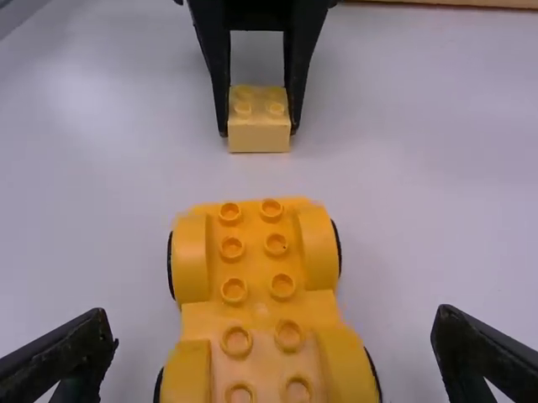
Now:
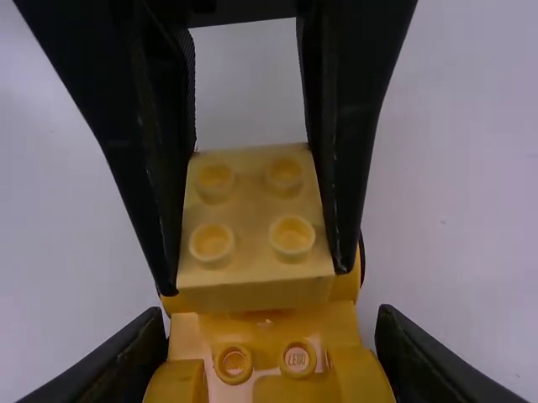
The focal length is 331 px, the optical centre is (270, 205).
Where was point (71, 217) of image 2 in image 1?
[142, 291]
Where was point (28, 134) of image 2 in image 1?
[105, 190]
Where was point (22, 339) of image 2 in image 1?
out of view
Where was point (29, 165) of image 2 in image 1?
[104, 224]
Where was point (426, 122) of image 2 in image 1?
[508, 240]
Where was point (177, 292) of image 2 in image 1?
on the gripper
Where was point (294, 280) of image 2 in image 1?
moved
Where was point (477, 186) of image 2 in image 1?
out of view
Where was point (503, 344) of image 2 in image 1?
out of view
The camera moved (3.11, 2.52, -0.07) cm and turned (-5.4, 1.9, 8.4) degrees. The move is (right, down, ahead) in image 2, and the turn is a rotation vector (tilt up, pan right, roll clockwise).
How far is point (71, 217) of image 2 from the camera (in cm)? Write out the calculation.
In image 1: (142, 291)
Lens distortion: small
Without the rotation = (142, 291) rotated by (5.4, -1.9, -8.4) degrees = (144, 278)
Shift in x = 144 − 71 = 73 px
Pixels from centre = 144 − 270 = -126 px
Depth = (focal length × move right − pixels from centre × move ahead) / shift = (331 × 3.11 − (-126) × (-0.07)) / 73 = (1029.41 − 8.82) / 73 = 1020.59 / 73 = 14.0 cm
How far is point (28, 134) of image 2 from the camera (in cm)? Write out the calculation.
In image 1: (105, 190)
Lens distortion: small
Without the rotation = (105, 190) rotated by (5.4, -1.9, -8.4) degrees = (87, 184)
Shift in x = 87 − 28 = 59 px
Pixels from centre = 87 − 270 = -183 px
Depth = (focal length × move right − pixels from centre × move ahead) / shift = (331 × 3.11 − (-183) × (-0.07)) / 59 = (1029.41 − 12.81) / 59 = 1016.6 / 59 = 17.2 cm
